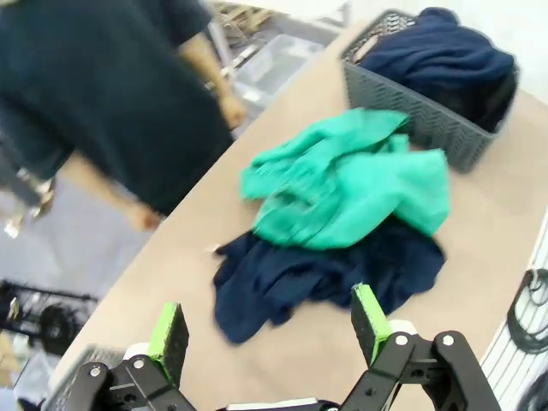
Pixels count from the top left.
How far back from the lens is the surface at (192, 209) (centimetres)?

57.5 centimetres.

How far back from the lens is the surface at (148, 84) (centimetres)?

55.6 centimetres.

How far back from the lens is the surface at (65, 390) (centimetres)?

36.3 centimetres.

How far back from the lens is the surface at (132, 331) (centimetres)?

50.0 centimetres.

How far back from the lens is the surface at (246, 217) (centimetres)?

54.2 centimetres.

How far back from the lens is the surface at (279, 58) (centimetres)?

196.0 centimetres.

